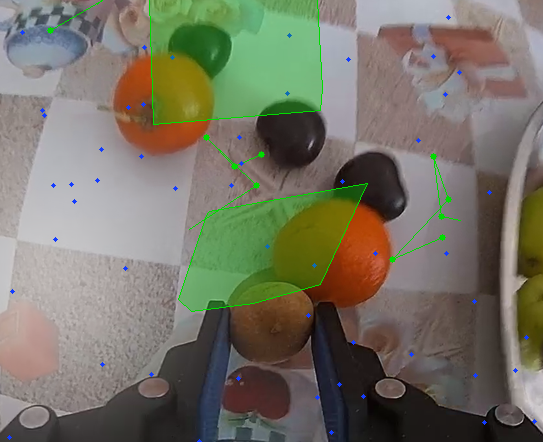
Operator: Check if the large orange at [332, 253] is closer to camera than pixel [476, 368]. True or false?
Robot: true
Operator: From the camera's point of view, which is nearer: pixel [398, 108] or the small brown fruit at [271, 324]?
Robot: small brown fruit at [271, 324]
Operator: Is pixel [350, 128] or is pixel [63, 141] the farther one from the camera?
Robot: pixel [350, 128]
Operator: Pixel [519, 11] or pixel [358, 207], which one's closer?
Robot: pixel [358, 207]
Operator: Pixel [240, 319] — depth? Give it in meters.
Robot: 0.117
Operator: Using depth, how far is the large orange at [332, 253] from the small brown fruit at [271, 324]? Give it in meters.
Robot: 0.029
